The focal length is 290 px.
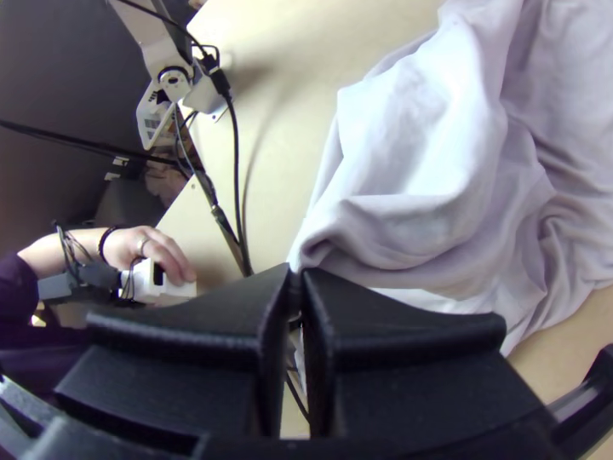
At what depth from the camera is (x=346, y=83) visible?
0.297 metres

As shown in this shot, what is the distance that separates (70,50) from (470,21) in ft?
5.408

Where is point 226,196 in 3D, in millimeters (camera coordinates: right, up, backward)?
(-110, 45, -392)

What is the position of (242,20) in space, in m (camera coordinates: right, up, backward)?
(-0.109, 0.354, -0.395)

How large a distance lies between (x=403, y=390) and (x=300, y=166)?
308 mm

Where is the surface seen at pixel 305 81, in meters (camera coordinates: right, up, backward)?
(-0.001, 0.182, -0.326)

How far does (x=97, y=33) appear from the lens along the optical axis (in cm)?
92.9

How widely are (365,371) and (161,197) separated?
2.169 meters

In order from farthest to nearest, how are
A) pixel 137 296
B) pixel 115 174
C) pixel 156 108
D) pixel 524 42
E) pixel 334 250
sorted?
pixel 115 174 > pixel 156 108 > pixel 137 296 > pixel 524 42 > pixel 334 250

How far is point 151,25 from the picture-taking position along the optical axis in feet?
0.812

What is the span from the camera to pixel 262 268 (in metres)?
0.357

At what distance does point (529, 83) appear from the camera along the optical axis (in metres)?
0.167

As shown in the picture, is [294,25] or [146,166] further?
[146,166]

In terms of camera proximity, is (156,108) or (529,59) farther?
(156,108)

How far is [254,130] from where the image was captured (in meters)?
0.368

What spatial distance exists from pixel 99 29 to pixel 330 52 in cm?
144.2

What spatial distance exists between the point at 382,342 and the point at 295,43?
15.68 inches

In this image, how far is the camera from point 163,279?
0.312 meters

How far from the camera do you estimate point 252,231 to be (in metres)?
0.366

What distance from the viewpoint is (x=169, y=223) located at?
468mm

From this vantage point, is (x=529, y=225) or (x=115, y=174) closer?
(x=529, y=225)

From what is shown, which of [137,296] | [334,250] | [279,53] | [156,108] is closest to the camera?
[334,250]

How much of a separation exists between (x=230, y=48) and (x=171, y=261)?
13.86 inches
